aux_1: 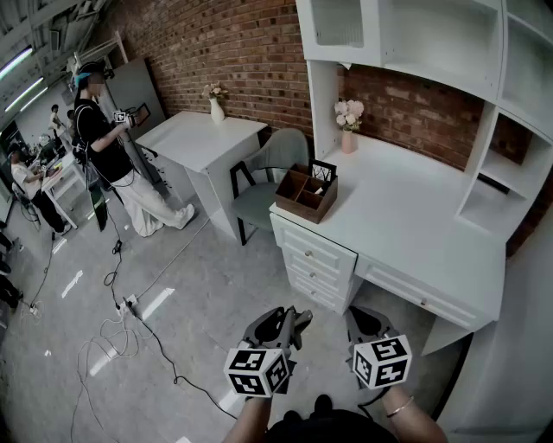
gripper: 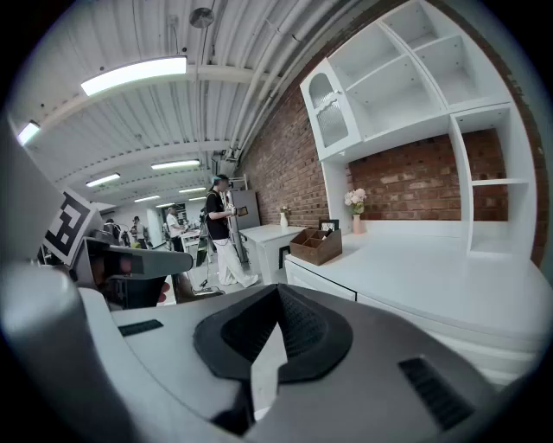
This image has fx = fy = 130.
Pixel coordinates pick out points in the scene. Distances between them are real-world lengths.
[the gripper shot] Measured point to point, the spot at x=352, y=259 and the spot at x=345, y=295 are 18 cm apart.
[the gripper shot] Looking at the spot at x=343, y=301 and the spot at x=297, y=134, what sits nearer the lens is the spot at x=343, y=301.
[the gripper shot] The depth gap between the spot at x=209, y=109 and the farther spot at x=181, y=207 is 220 cm.
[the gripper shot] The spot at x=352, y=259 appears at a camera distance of 47 cm.
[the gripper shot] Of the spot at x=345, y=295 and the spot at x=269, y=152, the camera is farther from the spot at x=269, y=152.
